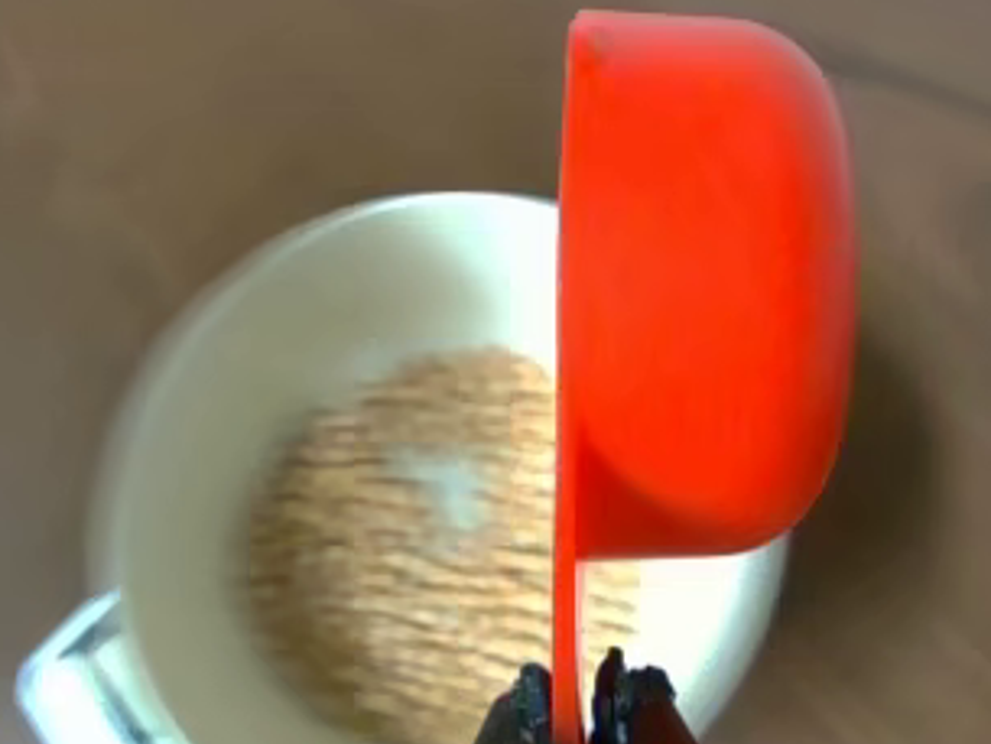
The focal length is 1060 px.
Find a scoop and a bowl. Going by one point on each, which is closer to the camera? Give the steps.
Scoop: pixel (709, 277), depth ≈ 10.0 cm
Bowl: pixel (414, 274), depth ≈ 31.6 cm
Depths: 10.0 < 31.6
Answer: scoop
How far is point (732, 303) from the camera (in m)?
0.100
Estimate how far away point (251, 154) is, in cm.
43.1
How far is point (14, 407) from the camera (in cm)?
40.8
